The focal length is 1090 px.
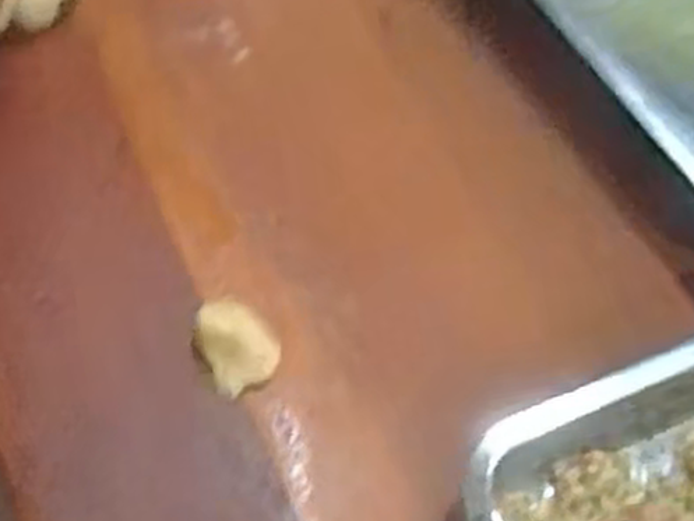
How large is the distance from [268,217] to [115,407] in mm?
137

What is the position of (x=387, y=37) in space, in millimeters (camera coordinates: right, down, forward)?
(22, -127, 645)

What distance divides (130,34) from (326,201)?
0.174 m

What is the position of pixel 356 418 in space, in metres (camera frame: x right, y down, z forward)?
(0.004, 0.078, 0.535)

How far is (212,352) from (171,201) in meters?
0.117

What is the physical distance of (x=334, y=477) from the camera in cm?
52.3

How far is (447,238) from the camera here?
0.579 m

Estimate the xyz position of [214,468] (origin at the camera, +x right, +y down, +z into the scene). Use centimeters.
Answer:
(-6.3, 9.9, 50.8)

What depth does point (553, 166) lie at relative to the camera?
0.591 metres

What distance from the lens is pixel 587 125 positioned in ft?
1.963

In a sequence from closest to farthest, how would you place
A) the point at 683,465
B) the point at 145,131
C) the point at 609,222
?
1. the point at 683,465
2. the point at 609,222
3. the point at 145,131

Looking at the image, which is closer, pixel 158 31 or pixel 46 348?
pixel 46 348

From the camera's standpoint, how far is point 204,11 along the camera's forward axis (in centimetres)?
66.7

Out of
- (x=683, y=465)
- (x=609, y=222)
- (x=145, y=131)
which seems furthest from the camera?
(x=145, y=131)

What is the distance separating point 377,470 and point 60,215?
8.91 inches

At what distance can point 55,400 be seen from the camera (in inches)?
20.85

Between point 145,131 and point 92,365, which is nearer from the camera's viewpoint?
point 92,365

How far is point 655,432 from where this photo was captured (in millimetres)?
524

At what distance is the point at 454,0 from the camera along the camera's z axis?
0.644 m

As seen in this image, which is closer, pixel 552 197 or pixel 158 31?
pixel 552 197

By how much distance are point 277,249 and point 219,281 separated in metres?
0.035

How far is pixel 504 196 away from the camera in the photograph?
0.587 m

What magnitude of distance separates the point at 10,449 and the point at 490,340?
0.793 feet
